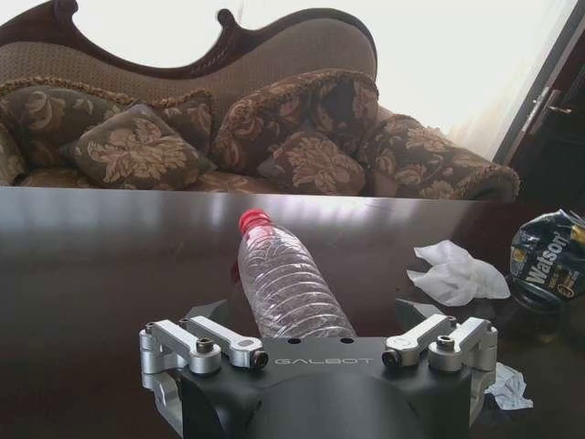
<question>Estimate depth: the sofa near x=275, y=120.
(A) 7004 millimetres (B) 1445 millimetres (C) 4138 millimetres (D) 2445 millimetres</question>
<answer>(B)</answer>
<question>How much distance separates the camera from point x=483, y=270?
(A) 807 millimetres (B) 386 millimetres</question>
<answer>(B)</answer>
<question>Tell me the distance between the camera and point x=500, y=323.
(A) 353 millimetres (B) 207 millimetres</question>
<answer>(A)</answer>
<question>How far off is point x=365, y=185 from whoever took this picture?
(A) 474 millimetres (B) 1543 millimetres (C) 855 millimetres (D) 263 millimetres</question>
<answer>(B)</answer>
<question>What's the length of the vector from point x=173, y=308 to point x=365, y=185?
(A) 1343 millimetres (B) 759 millimetres</question>
<answer>(A)</answer>
